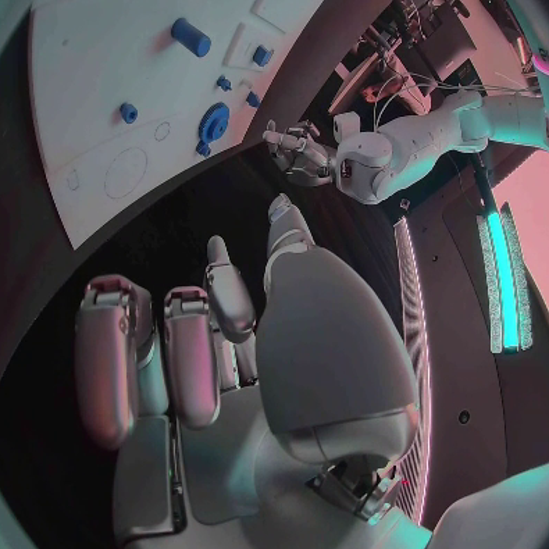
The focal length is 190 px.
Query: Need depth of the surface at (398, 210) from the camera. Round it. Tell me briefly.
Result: From the lens, the surface at (398, 210) is about 2.31 meters away.
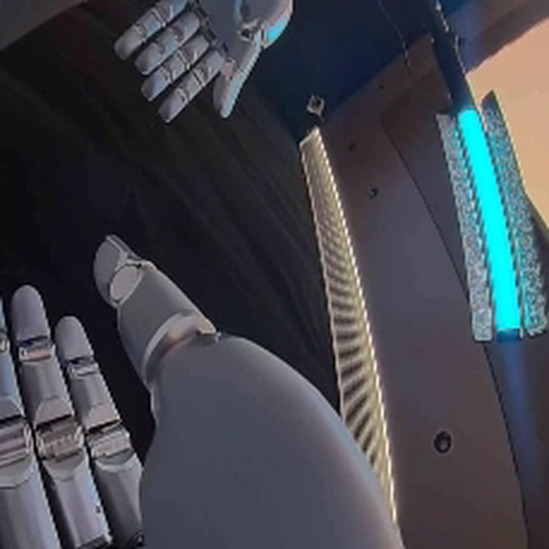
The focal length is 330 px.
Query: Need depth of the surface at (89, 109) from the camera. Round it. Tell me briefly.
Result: From the lens, the surface at (89, 109) is about 0.79 meters away.
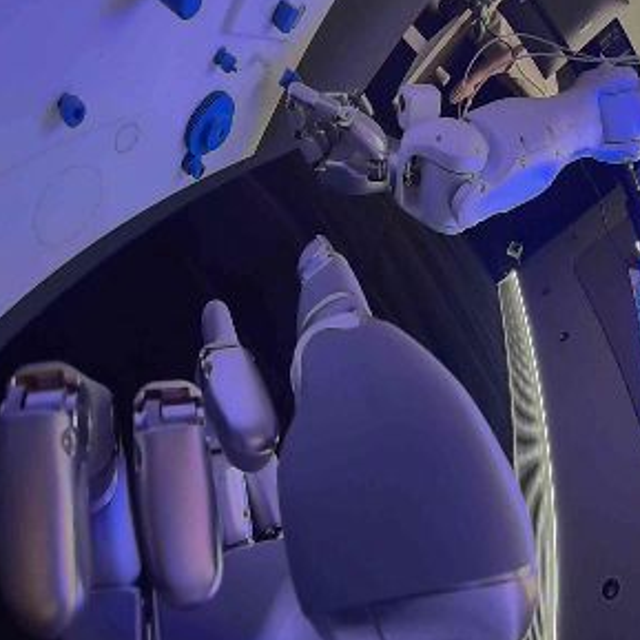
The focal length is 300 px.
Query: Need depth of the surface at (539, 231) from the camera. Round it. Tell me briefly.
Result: From the lens, the surface at (539, 231) is about 2.23 meters away.
